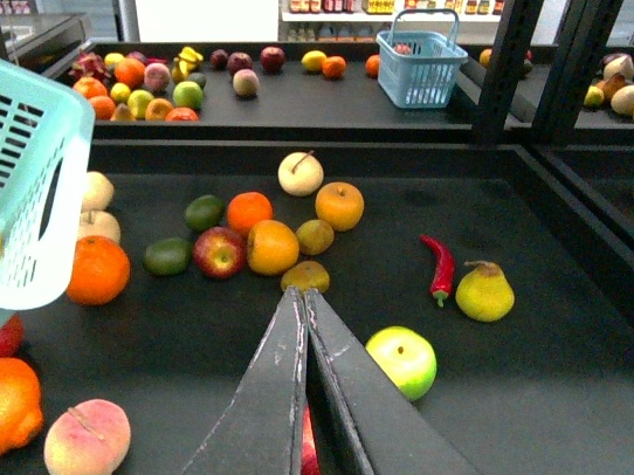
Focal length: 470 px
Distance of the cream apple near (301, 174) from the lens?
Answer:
It's roughly 0.904 meters from the lens.
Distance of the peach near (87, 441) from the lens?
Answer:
It's roughly 0.441 meters from the lens.
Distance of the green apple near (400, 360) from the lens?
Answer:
It's roughly 0.524 meters from the lens.
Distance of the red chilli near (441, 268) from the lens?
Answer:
It's roughly 0.714 meters from the lens.
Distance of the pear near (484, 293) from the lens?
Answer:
It's roughly 0.626 meters from the lens.
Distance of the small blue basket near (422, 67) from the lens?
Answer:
It's roughly 1.289 meters from the lens.
